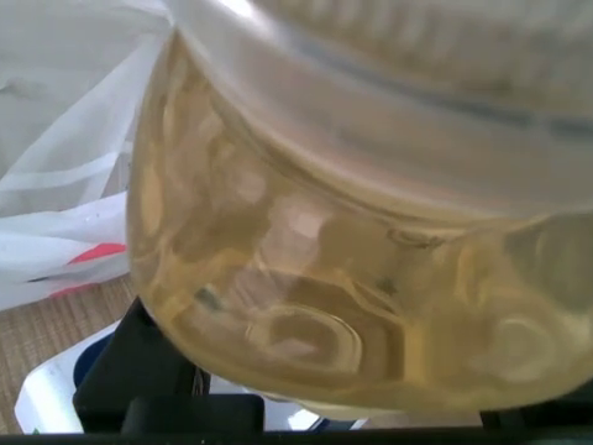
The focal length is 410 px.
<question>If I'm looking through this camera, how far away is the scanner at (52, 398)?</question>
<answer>Roughly 12.7 cm</answer>
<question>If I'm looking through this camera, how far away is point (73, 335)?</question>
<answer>Roughly 18.8 cm</answer>
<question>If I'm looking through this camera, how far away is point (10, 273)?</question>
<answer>Roughly 13.6 cm</answer>
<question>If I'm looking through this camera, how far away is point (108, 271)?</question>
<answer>Roughly 17.1 cm</answer>
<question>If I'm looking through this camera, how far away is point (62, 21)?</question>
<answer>Roughly 26.4 cm</answer>
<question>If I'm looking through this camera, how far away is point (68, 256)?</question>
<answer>Roughly 14.1 cm</answer>
